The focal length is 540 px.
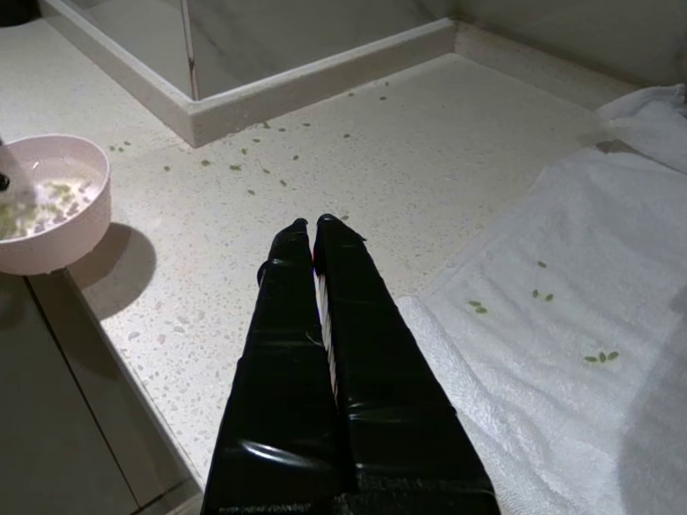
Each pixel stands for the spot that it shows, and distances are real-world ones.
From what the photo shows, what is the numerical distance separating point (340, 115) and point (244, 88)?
4.56 inches

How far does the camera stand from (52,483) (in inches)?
29.83

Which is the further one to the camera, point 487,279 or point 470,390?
point 487,279

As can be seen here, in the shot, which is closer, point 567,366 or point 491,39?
point 567,366

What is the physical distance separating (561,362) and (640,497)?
9.3 centimetres

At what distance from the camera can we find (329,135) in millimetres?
594

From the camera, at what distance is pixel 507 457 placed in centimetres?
32.5

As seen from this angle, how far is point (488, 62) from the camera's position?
73.5cm

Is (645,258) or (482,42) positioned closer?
(645,258)

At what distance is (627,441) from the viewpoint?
34.3cm

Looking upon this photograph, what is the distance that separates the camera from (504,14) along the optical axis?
71.3 centimetres

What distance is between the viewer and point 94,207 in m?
0.362

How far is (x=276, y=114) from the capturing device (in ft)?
2.020

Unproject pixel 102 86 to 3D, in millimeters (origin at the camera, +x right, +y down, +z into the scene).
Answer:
(-307, -219, 652)

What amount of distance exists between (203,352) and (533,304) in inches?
9.83

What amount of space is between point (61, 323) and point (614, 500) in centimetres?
57.2

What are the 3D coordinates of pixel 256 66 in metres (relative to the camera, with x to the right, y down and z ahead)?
(-0.096, -0.208, 0.577)

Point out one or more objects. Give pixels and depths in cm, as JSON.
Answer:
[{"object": "white towel", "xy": [615, 315], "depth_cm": 42.1}]
